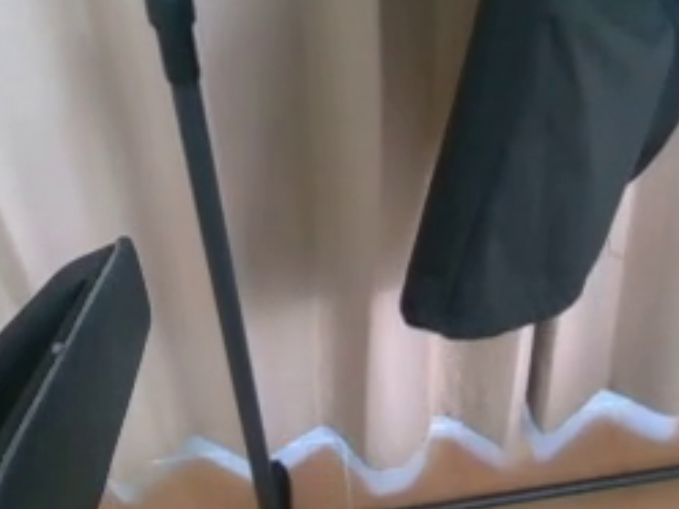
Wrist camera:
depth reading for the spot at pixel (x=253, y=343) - 1203 millimetres.
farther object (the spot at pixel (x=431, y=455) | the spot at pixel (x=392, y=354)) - The spot at pixel (x=431, y=455).
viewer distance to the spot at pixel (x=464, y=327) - 594 millimetres.
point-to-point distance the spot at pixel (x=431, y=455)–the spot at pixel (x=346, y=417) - 161 millimetres.
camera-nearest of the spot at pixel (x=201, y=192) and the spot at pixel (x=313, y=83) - The spot at pixel (x=201, y=192).
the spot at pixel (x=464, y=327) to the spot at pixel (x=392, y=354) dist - 577 millimetres.
